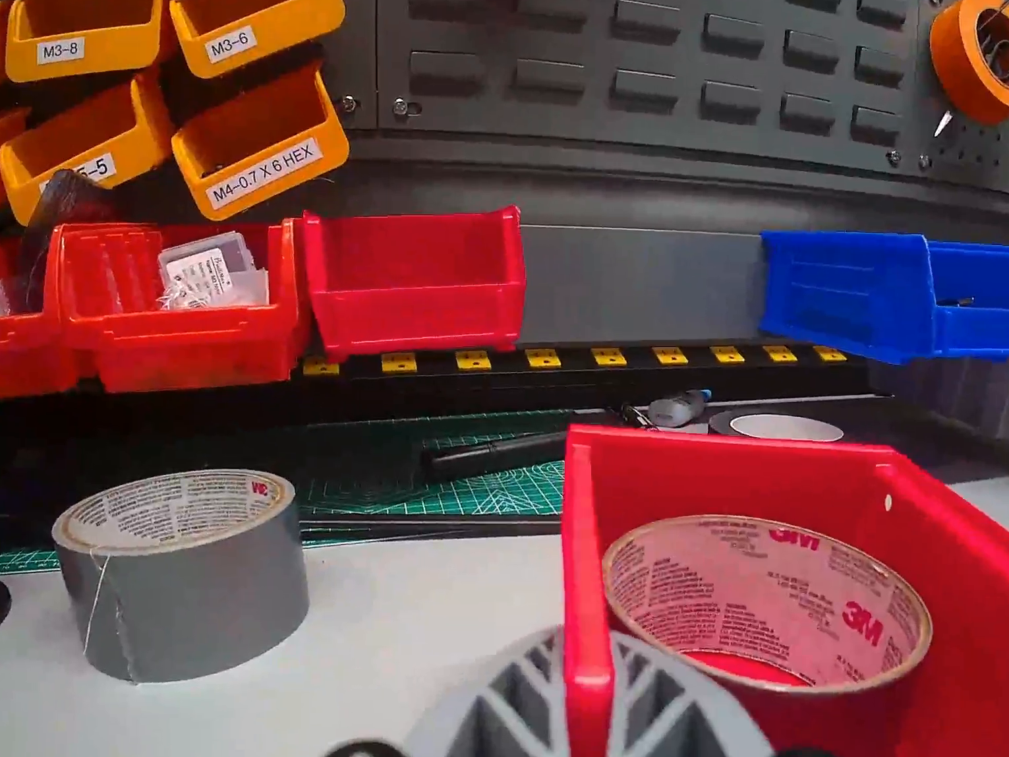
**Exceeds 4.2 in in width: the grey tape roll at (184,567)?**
no

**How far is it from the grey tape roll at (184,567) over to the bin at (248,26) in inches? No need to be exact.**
12

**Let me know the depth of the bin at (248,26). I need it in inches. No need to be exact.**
12

